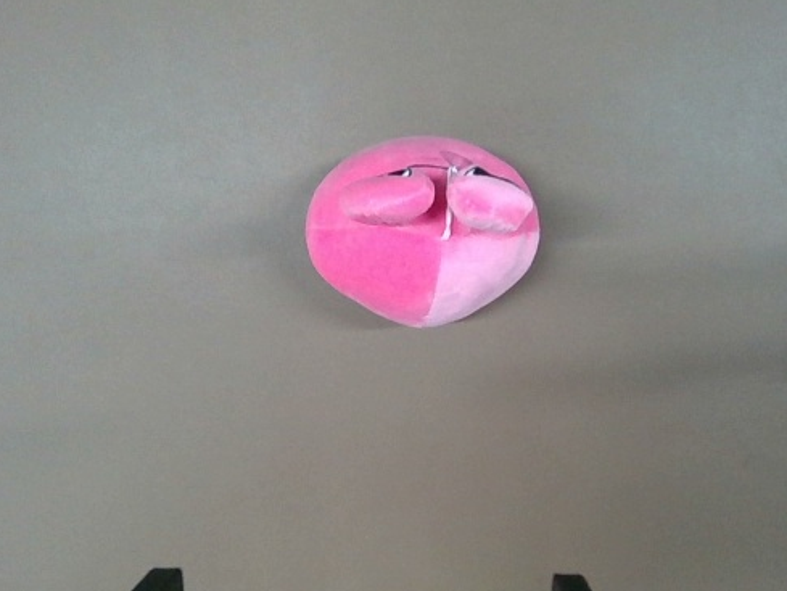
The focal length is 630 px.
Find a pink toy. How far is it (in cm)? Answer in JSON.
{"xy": [422, 226], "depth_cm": 43.2}
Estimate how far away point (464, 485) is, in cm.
62.7
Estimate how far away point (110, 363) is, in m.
0.601
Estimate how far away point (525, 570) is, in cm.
64.5
